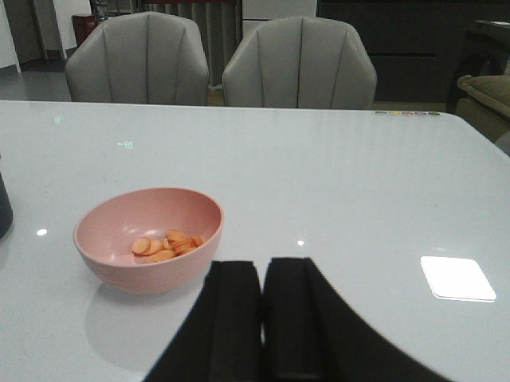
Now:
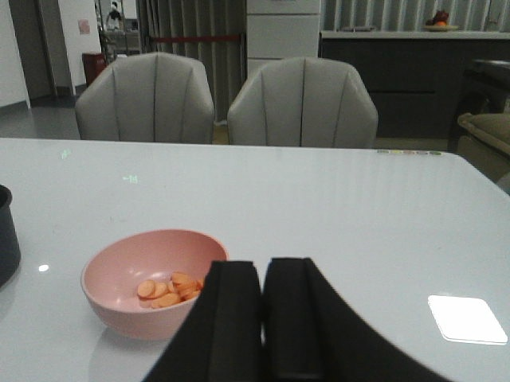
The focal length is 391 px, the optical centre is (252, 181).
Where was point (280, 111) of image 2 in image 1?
[276, 73]
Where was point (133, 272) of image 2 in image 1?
[127, 229]
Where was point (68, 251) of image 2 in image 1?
[62, 210]
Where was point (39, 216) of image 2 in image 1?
[31, 176]
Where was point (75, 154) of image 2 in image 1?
[66, 116]
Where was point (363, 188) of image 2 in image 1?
[360, 148]
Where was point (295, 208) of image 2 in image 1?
[291, 168]
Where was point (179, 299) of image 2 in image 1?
[174, 255]
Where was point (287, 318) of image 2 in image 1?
on the gripper
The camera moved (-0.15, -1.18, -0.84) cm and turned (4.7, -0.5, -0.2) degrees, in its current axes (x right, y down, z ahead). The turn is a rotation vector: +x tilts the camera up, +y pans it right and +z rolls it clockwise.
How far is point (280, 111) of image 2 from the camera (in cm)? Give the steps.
Same point in image 1: (276, 73)
Lens distortion: small
Without the rotation = (276, 73) rotated by (-4.7, 0.5, 0.2) degrees = (279, 107)
Shift in y = 107 − 111 = -4 px, too small to triangulate
Estimated depth ≈ 133.0 cm
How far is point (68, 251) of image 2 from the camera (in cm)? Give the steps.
Same point in image 1: (62, 210)
Lens distortion: small
Without the rotation = (62, 210) rotated by (-4.7, 0.5, 0.2) degrees = (64, 242)
Shift in y = 242 − 251 = -9 px, too small to triangulate
Estimated depth ≈ 50.2 cm
